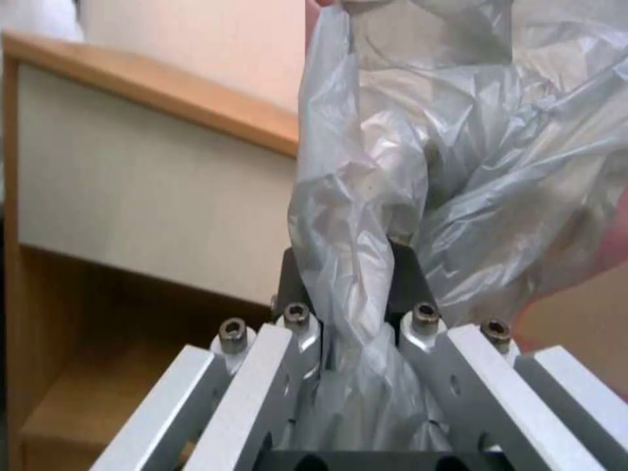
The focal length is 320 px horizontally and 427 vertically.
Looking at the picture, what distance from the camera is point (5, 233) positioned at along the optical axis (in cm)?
35.7

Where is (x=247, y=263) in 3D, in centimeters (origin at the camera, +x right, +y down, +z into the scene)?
(-8.4, 2.7, 40.2)

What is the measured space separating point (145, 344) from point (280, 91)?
0.462 metres

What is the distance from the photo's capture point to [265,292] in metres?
0.416

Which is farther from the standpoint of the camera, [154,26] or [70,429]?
[154,26]

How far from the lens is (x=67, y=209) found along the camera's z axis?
0.357 meters

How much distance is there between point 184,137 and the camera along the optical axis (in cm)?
34.8

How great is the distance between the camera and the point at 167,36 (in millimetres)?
612

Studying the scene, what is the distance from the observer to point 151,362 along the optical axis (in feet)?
1.912

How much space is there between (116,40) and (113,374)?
0.462 m

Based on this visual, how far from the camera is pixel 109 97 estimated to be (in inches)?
12.88

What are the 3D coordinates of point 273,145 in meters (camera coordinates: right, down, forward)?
(-0.045, -0.076, 0.357)

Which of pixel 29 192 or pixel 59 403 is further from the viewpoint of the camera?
pixel 59 403

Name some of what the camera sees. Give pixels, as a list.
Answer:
- bag (419, 157)

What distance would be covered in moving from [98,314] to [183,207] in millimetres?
384

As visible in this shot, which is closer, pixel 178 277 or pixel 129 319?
pixel 178 277

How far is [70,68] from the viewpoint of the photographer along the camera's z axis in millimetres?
308

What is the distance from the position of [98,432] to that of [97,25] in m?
0.537
